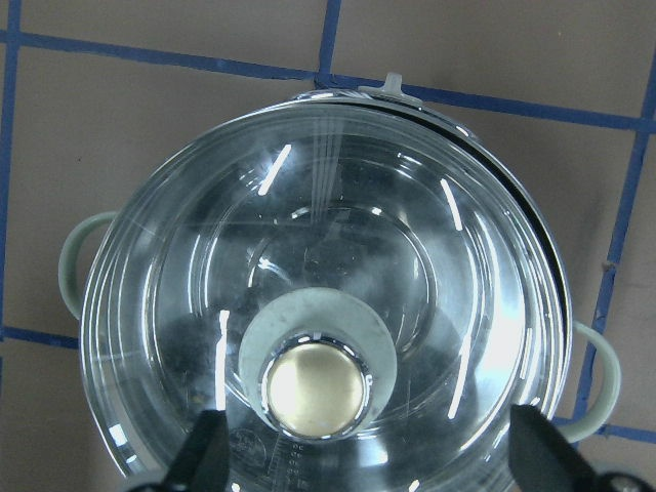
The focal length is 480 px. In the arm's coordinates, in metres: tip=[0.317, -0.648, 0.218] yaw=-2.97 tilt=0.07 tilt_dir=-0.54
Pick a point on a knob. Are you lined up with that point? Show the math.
Knob: pixel (317, 384)
Where the gripper would land: (364, 391)
Gap right in the image ≈ -0.018 m
Gap up in the image ≈ 0.003 m
Image right, in the arm's axes = (cos(yaw), sin(yaw)) = (cos(-2.97), sin(-2.97)) = (-0.985, -0.171)
Image up, in the arm's axes = (-sin(yaw), cos(yaw)) = (0.171, -0.985)
Move = gap right · image right + gap up · image up = -0.018 · (-0.985, -0.171) + 0.003 · (0.171, -0.985) = (0.018, 0.000) m
Goal = tip + move = (0.317, -0.648) + (0.018, 0.000) = (0.335, -0.648) m
Distance to move = √(0.018² + 0.000²) = 0.018 m
Lined up (within 0.02 m)? 0.018 < 0.02, so yes
